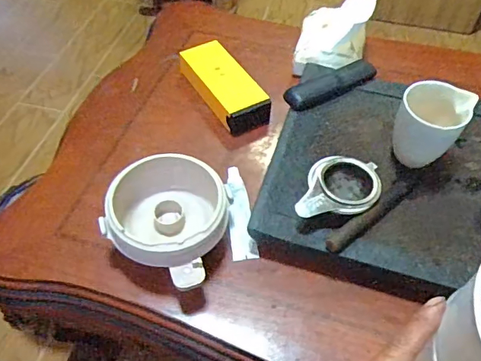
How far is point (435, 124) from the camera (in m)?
0.498
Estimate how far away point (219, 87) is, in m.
0.637
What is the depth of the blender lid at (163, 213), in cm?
48.3
